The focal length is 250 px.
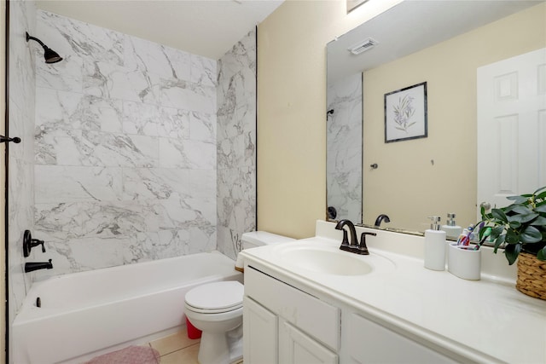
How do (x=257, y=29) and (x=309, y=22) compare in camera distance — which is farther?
(x=257, y=29)

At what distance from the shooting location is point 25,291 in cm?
171

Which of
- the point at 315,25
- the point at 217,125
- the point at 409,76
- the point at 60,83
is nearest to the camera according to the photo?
the point at 409,76

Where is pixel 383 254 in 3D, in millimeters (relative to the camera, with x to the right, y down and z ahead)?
(519, 341, 1176)

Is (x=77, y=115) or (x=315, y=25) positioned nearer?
(x=315, y=25)

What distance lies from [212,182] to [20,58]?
5.73 ft

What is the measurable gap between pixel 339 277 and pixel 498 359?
0.45m

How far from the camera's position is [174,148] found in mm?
2613

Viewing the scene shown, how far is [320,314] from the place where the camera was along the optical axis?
0.82m

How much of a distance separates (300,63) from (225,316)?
68.6 inches

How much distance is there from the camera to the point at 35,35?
6.54ft

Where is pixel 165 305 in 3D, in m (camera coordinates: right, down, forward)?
(-0.81, 0.94, 1.89)

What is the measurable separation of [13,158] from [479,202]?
230 centimetres

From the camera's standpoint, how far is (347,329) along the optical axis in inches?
29.6

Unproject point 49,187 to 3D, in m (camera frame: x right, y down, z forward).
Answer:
(-1.84, 0.05, 2.06)

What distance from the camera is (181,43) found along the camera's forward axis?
251 centimetres

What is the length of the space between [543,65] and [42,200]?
121 inches

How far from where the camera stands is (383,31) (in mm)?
1275

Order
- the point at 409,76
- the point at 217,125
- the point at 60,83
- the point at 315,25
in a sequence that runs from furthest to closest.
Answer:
the point at 217,125 > the point at 60,83 > the point at 315,25 > the point at 409,76

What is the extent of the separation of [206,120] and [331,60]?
1.70 m

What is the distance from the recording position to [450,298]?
2.39ft

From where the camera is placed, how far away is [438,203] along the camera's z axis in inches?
42.1

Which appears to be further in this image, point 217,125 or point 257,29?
point 217,125
